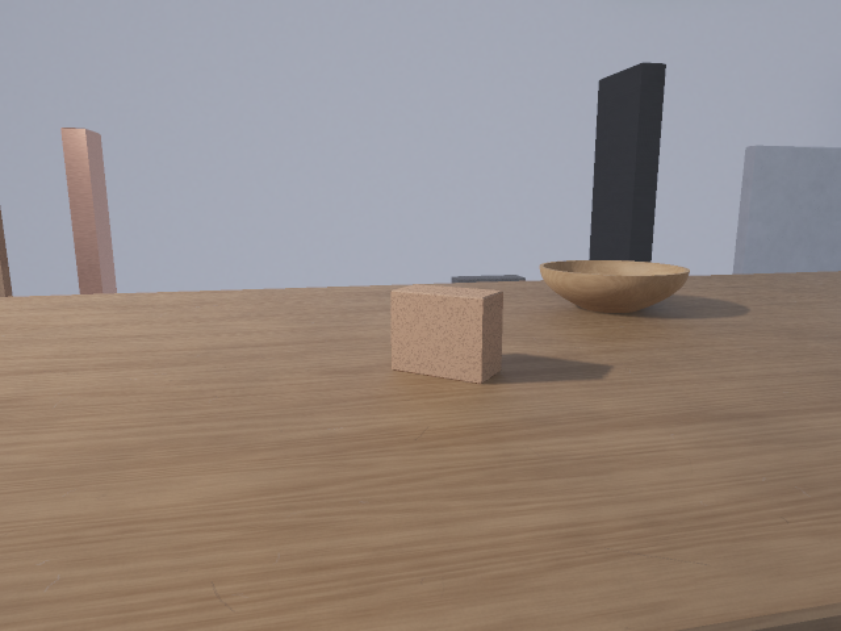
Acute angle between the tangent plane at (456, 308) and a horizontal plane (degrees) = 90 deg
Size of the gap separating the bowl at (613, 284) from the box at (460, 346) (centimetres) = 19 centimeters
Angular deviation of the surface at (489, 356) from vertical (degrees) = 0 deg
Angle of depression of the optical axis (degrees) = 11 deg
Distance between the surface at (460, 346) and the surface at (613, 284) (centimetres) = 23 centimeters
